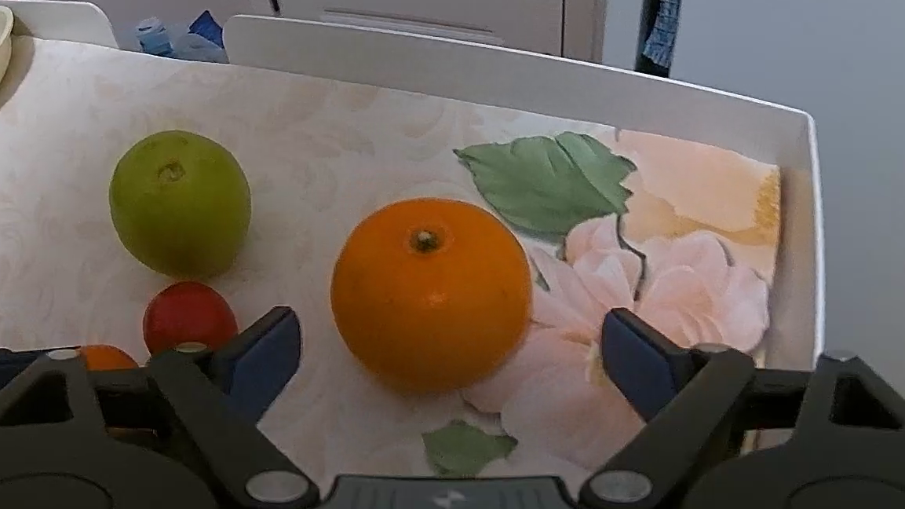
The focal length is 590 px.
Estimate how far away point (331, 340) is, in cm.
18.4
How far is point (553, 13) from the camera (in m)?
1.180
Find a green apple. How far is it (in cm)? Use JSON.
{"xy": [179, 196], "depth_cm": 17.8}
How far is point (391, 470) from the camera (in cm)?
15.2
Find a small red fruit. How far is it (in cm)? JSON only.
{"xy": [187, 313], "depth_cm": 16.6}
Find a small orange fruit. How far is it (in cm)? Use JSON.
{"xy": [432, 282], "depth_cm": 14.9}
